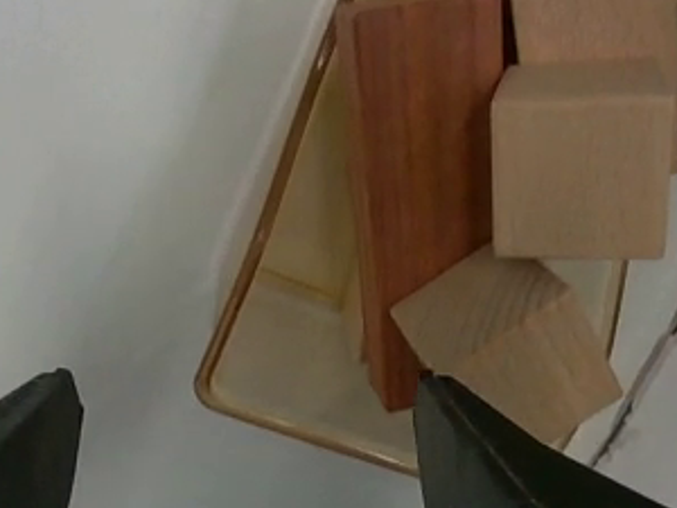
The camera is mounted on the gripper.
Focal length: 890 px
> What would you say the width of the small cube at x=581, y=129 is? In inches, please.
about 1.1 in
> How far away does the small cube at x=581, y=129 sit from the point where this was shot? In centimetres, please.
about 14.6 cm
